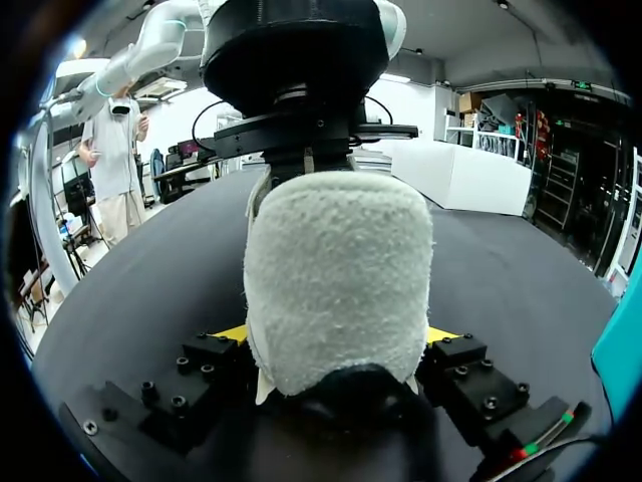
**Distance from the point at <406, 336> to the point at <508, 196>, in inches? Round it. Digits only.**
22

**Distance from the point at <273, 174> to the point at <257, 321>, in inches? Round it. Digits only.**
3

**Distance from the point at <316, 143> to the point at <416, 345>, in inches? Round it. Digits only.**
4

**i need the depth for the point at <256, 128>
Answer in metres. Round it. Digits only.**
0.10

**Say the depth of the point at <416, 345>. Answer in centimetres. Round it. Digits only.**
7

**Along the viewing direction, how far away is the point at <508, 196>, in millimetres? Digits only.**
392

